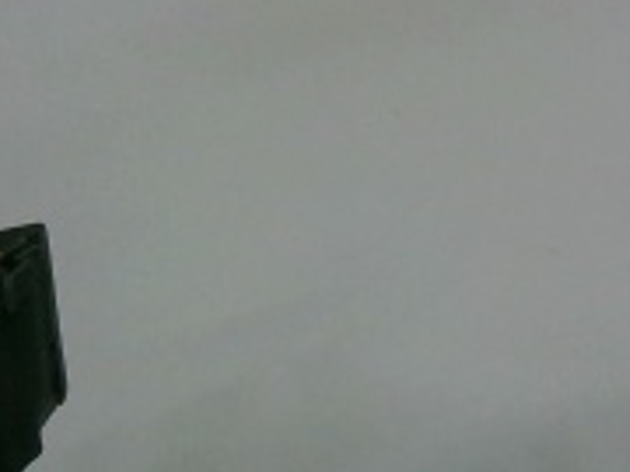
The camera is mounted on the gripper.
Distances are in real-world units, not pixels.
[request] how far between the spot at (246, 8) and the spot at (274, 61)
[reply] 0.040 meters
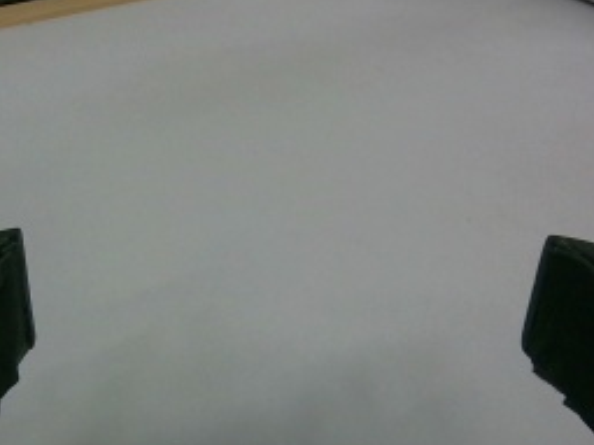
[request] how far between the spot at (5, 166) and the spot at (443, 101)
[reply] 0.239 meters
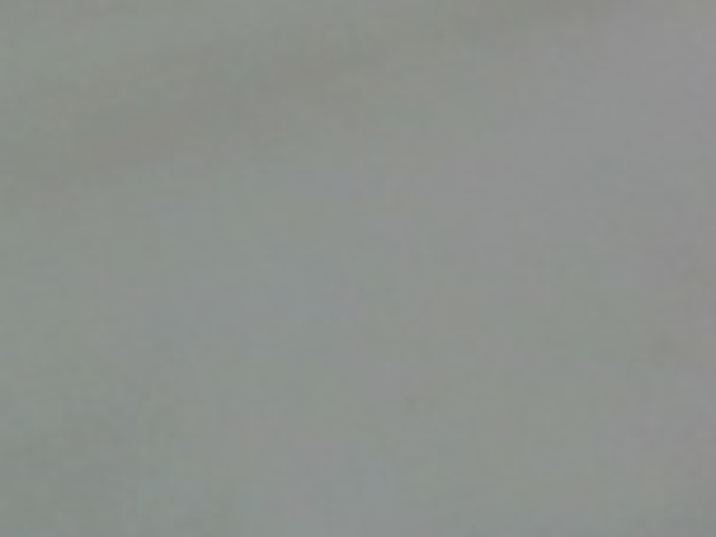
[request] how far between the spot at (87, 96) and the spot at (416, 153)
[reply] 0.113 meters
